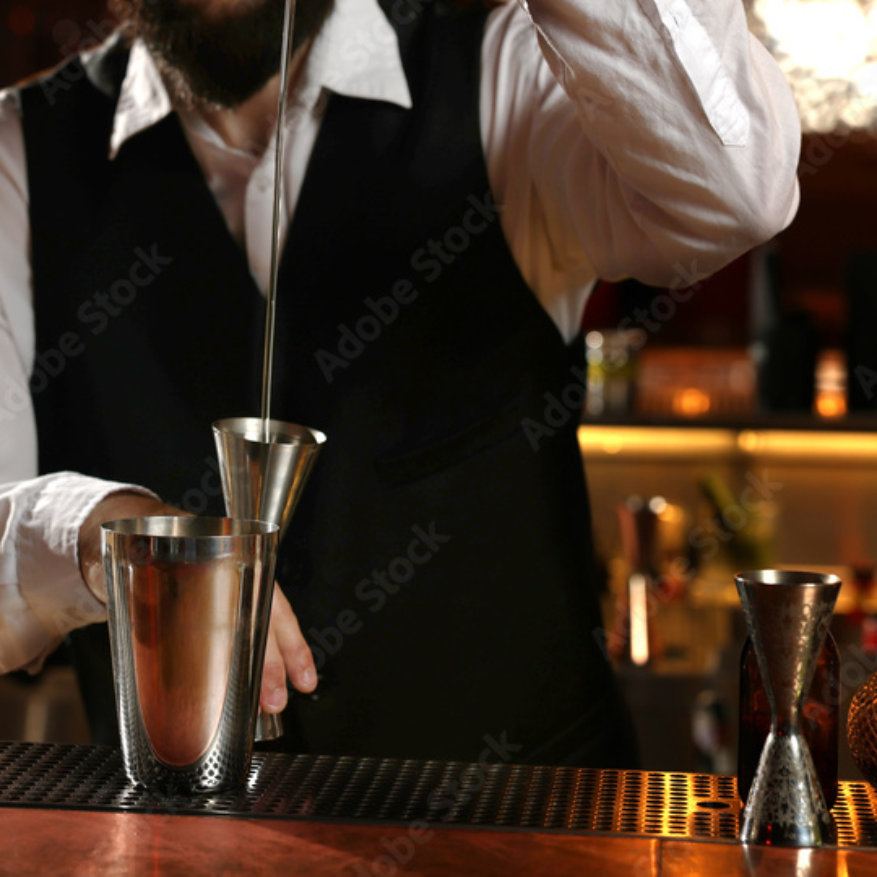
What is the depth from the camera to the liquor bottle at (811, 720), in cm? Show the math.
Opposite edges: (829, 633), (826, 806)
Physical span across the view: about 9.9 cm
Span in pixels = sqrt((829 - 826)^2 + (806 - 633)^2) = 173 px
Focal length: about 1620 px
Distance from the camera = focal length * physical span / span in pixels = 1620 * 9.9 / 173 = 92.7 cm
